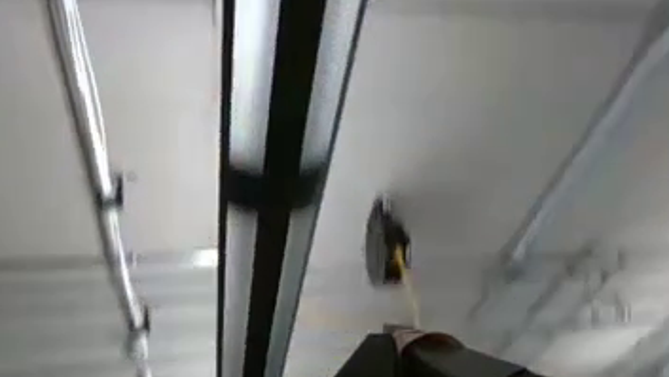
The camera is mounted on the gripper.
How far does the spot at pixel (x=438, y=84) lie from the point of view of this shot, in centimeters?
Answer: approximately 228 cm
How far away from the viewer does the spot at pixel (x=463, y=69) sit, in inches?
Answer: approximately 88 in
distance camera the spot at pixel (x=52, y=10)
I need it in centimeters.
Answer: approximately 184 cm
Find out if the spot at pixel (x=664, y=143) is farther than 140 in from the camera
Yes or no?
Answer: no
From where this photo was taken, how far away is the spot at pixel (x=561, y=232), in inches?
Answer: approximately 124 in
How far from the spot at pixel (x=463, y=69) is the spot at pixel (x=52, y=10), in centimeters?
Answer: approximately 135 cm
